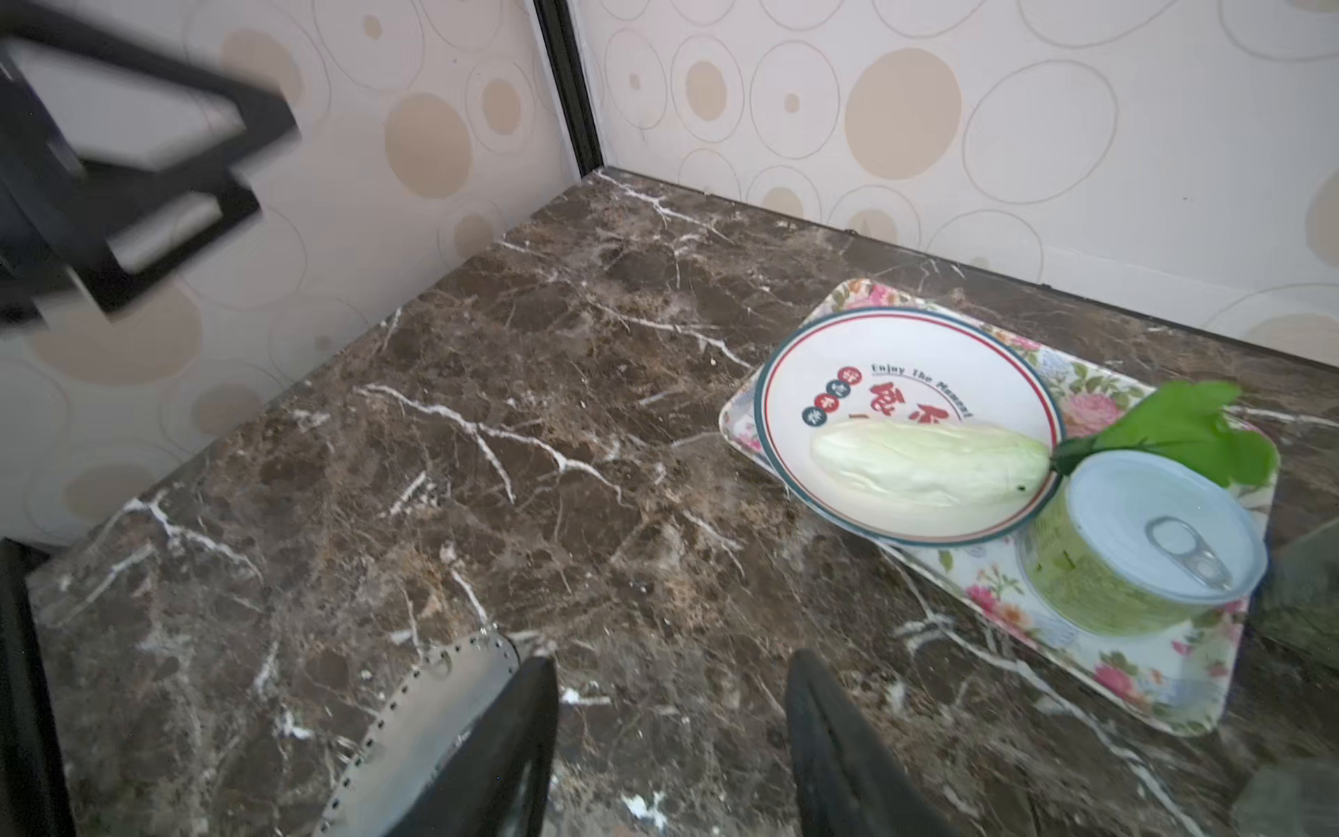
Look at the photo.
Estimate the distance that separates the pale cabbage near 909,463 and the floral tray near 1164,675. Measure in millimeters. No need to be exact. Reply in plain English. The distance of the pale cabbage near 909,463 from the floral tray near 1164,675 is about 155 millimeters.
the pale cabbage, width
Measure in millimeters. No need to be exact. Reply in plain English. Side to side, the width of the pale cabbage is about 46 millimeters.
